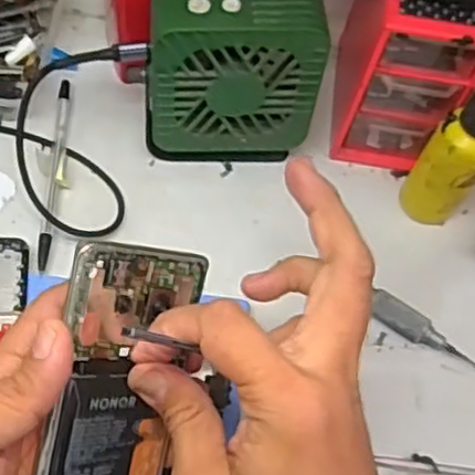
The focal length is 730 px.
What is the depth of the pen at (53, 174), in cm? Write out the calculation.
Edge pixels: (65, 77), (42, 273)
Physical size parallel to the image plane: about 12.4 cm
Apparent size = sqrt((65 - 42)^2 + (273 - 77)^2) = 197 px
Distance from the camera = focal length * physical size / apparent size = 730 * 12.4 / 197 = 45.9 cm
